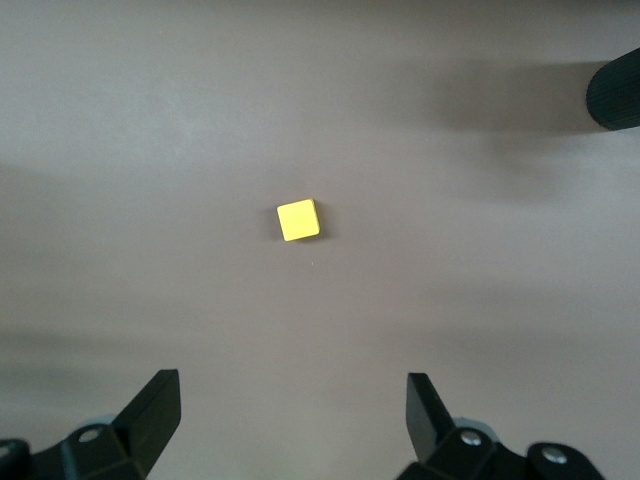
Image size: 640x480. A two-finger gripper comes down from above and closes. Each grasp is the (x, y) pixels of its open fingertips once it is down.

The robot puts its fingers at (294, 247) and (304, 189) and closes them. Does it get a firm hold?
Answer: Yes

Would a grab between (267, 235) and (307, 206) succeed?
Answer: No

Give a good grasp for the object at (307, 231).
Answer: [[277, 224], [324, 212]]

